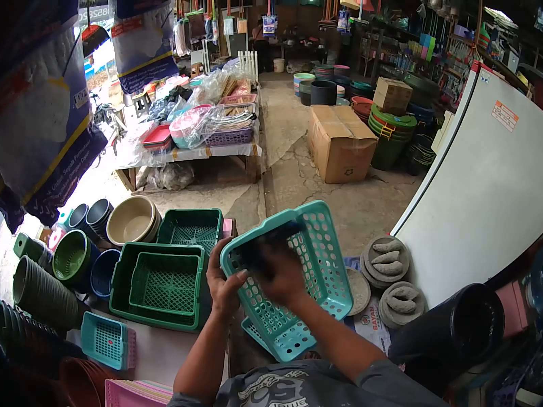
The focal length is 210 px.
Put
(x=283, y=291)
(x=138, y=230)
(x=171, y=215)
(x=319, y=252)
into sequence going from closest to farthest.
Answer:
(x=283, y=291), (x=319, y=252), (x=138, y=230), (x=171, y=215)

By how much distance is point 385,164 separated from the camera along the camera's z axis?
1.94m

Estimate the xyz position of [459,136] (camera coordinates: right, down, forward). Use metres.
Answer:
(0.670, -0.249, 0.495)

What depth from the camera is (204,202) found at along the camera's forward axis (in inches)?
73.14

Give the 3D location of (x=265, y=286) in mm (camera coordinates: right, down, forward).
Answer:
(-12, 150, 358)

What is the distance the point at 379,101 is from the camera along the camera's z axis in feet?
5.43

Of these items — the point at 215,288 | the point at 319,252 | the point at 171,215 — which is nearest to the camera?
the point at 215,288

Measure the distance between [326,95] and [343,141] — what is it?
2.659 ft

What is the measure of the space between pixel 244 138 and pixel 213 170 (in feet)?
1.70

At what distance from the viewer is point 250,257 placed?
40.7 centimetres

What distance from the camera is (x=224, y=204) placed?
6.033ft

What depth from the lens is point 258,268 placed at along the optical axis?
0.39 m

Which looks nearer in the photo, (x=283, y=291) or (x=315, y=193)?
(x=283, y=291)

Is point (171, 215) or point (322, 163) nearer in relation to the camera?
point (171, 215)

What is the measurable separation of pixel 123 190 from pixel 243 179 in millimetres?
1480

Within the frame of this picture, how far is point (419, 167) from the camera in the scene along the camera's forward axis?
6.105 feet

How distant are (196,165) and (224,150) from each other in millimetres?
411

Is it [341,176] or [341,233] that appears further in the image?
[341,176]

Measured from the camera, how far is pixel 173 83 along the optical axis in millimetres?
2295

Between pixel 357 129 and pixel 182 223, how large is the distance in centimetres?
156.1

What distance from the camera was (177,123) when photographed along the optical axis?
1481mm

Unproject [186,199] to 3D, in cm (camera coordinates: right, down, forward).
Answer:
(-78.9, -3.8, 183.3)

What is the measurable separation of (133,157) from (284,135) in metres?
1.75
